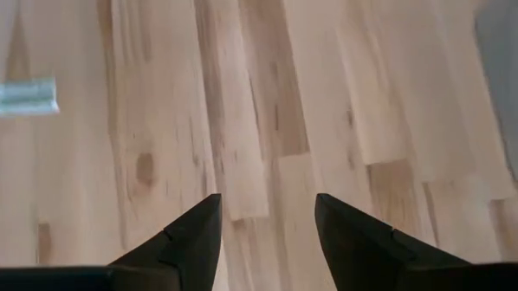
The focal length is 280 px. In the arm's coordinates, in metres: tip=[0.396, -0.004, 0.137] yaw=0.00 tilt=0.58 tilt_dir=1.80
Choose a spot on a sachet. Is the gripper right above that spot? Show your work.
Sachet: at (16, 98)
Spot straight below the gripper: (282, 209)
Offset right in the image ≈ -0.268 m
Offset up in the image ≈ 0.113 m
Image right, in the arm's axes = (cos(yaw), sin(yaw)) = (cos(0.00), sin(0.00)) = (1.000, 0.000)
Image up, in the arm's axes = (-sin(yaw), cos(yaw)) = (0.000, 1.000)
Move = offset right * image right + offset up * image up = -0.268 * (1.000, 0.000) + 0.113 * (0.000, 1.000) = (-0.268, 0.113) m
Target = tip + move = (0.396, -0.004) + (-0.268, 0.113) = (0.128, 0.109) m
Length of the move = sqrt((-0.268)^2 + 0.113^2) = 0.291 m
Lined up (within 0.02 m)? 0.291 >= 0.02, so no
